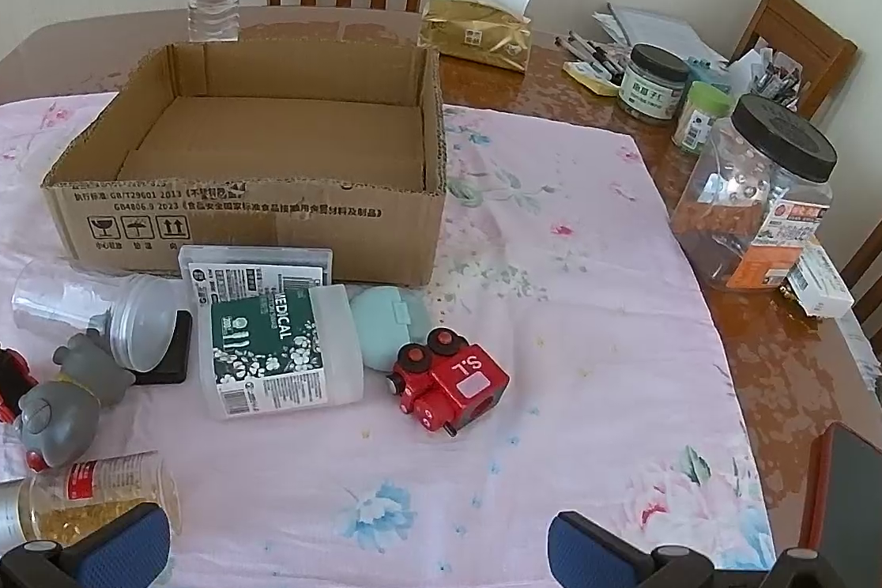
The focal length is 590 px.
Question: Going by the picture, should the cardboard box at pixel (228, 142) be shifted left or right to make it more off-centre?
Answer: Left

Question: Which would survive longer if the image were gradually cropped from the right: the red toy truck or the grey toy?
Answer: The grey toy

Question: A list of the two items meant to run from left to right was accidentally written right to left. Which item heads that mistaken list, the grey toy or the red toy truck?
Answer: The red toy truck

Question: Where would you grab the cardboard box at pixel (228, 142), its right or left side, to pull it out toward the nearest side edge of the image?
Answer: Left

